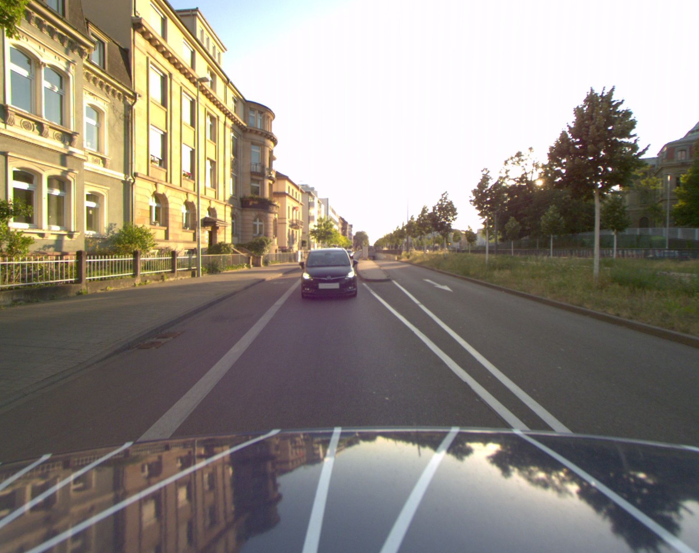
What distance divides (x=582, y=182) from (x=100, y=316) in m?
13.7

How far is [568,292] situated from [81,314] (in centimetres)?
1343

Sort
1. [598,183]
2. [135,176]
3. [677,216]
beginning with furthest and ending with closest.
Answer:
[677,216], [135,176], [598,183]

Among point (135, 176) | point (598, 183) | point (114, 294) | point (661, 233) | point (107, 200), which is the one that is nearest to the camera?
point (598, 183)

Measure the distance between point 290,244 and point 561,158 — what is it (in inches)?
1847

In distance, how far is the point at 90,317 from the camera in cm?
805

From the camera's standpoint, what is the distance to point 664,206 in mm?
63937

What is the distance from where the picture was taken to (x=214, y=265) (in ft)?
76.1

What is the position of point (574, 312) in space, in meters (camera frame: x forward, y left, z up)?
(8.13, -5.06, -0.78)

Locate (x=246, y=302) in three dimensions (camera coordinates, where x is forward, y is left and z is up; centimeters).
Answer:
(1141, 341, -84)

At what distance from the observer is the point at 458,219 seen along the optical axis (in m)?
30.2

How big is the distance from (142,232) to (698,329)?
19.8m

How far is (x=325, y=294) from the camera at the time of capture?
10560mm

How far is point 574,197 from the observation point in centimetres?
1134

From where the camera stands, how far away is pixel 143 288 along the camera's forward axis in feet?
42.9

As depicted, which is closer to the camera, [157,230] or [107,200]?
[107,200]

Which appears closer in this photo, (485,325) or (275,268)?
(485,325)

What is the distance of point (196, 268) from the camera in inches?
698

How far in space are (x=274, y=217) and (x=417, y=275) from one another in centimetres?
2117

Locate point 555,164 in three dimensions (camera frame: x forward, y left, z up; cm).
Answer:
(1112, -655, 359)

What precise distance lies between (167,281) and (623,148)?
16890mm

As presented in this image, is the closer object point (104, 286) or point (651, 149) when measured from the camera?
point (651, 149)

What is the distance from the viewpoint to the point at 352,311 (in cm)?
943
